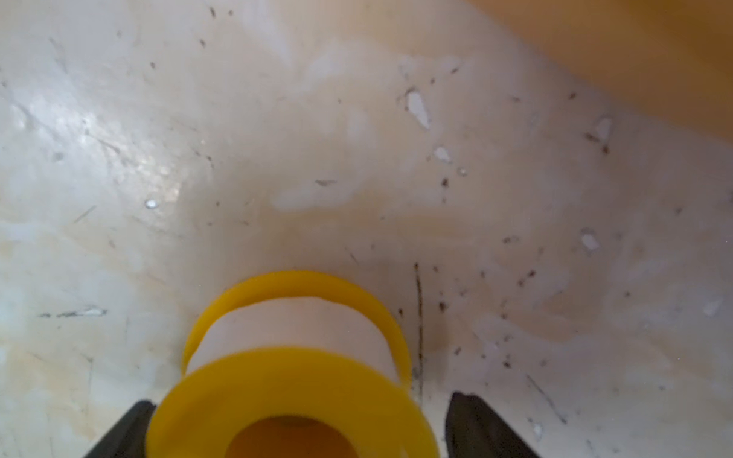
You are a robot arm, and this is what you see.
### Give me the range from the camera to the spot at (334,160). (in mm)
87

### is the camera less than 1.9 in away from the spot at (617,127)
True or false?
false

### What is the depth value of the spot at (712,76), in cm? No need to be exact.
9

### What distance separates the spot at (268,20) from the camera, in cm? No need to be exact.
8

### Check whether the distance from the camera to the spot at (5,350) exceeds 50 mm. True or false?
true

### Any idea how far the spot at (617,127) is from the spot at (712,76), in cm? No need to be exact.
2

